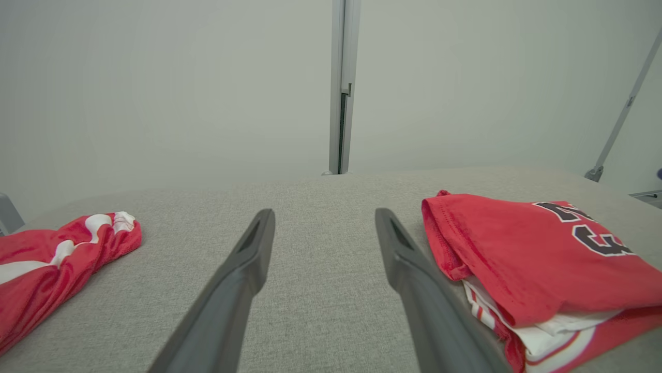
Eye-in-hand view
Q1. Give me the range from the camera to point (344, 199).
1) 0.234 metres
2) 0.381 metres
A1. 2) 0.381 metres

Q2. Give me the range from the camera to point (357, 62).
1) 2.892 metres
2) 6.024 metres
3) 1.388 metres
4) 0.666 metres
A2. 4) 0.666 metres

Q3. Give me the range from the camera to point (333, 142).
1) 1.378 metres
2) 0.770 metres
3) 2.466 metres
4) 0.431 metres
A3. 2) 0.770 metres

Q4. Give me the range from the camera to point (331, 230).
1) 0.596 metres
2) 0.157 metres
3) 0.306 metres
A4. 3) 0.306 metres

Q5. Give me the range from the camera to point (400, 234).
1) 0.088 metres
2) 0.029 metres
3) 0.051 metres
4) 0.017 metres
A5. 1) 0.088 metres

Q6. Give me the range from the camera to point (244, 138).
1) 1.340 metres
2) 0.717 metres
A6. 2) 0.717 metres

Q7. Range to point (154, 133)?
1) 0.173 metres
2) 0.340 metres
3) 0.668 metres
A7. 3) 0.668 metres

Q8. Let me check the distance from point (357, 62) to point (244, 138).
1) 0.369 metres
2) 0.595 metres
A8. 1) 0.369 metres

